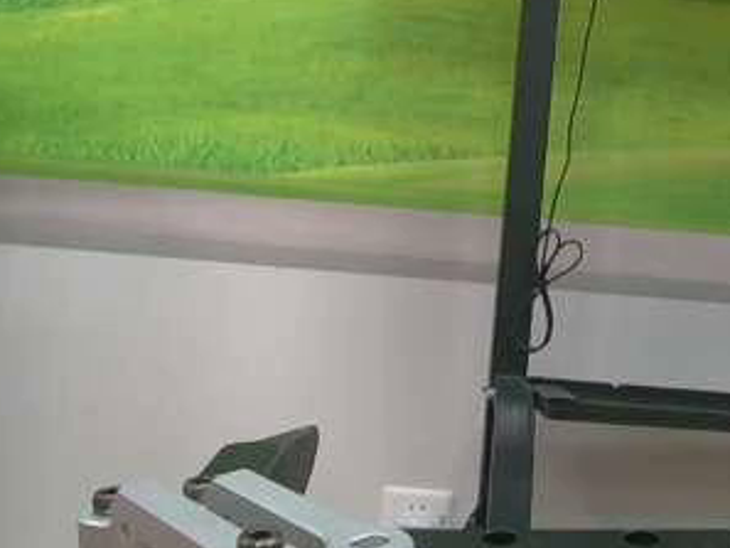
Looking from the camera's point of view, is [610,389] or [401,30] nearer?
[610,389]

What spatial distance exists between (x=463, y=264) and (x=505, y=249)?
138mm

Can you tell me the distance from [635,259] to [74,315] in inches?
27.37

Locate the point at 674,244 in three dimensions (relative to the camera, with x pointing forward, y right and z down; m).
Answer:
(1.167, 0.387, -0.037)

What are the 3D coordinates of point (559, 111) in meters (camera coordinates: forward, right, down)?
(1.176, 0.243, -0.204)

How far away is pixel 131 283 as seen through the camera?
1.236m

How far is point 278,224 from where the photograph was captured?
3.997 feet

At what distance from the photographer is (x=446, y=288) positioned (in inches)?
47.13

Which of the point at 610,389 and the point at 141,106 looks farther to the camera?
the point at 141,106

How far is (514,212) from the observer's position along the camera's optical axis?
1.059 m

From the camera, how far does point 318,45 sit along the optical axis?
1.215 meters

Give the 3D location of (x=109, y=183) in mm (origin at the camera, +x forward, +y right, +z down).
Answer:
(1239, -312, -115)

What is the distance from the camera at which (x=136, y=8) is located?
123.7cm

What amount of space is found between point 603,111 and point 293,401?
528 millimetres

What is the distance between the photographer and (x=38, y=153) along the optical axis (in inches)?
49.10

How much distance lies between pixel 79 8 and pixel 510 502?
807mm

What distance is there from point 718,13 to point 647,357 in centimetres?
44.8

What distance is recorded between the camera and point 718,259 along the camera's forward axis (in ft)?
3.811

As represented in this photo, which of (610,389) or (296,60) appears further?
(296,60)

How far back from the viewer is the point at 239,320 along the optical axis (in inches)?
48.14

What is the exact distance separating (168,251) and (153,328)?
95 mm
